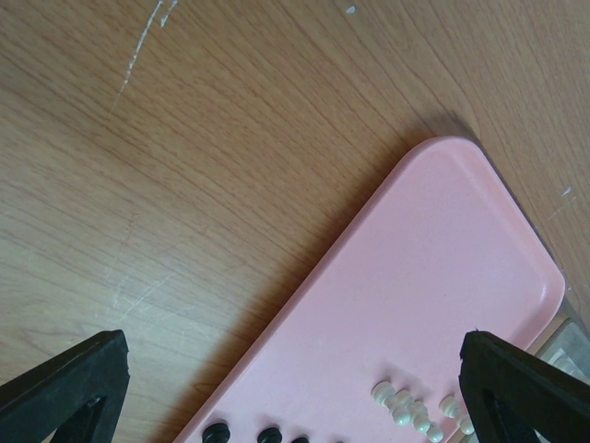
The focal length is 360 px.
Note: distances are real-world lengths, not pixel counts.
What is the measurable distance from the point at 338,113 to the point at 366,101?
0.015 m

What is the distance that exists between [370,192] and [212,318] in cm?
10.3

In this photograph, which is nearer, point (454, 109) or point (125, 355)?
point (125, 355)

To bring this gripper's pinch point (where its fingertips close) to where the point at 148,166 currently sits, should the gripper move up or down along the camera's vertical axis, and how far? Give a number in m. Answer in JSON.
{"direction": "up", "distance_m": 0.057}

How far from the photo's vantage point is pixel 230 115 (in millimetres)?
146

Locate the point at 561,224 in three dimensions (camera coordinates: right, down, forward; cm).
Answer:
(20.3, 0.1, 26.8)

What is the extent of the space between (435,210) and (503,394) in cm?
14.4

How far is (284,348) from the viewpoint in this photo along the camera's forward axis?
0.658 ft

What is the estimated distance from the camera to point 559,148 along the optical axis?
9.21 inches

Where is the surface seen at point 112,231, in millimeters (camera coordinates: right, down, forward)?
(-72, 3, 145)

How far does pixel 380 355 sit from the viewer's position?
0.238 metres

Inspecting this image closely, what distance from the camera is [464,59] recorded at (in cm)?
18.0

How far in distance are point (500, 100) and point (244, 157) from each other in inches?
5.85

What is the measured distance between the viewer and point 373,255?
0.662 feet

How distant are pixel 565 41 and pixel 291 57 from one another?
0.549 ft

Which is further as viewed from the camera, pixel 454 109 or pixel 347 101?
pixel 454 109

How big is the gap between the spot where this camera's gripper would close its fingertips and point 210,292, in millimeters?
87

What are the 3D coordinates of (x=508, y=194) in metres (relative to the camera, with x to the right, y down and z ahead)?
(0.127, -0.017, 0.209)

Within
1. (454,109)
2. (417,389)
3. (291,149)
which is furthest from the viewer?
(417,389)

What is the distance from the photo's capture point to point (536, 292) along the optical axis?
0.284m

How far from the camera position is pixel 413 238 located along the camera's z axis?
8.24 inches

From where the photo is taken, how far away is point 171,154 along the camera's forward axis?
14.3cm

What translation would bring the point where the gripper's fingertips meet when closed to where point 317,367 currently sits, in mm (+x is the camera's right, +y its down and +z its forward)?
(15, 53, 123)

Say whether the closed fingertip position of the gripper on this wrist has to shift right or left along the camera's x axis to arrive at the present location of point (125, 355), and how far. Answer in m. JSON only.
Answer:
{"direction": "left", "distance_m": 0.045}

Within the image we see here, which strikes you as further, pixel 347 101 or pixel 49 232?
pixel 347 101

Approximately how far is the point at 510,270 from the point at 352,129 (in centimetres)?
17.6

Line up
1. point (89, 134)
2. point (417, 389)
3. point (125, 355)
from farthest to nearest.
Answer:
1. point (417, 389)
2. point (89, 134)
3. point (125, 355)
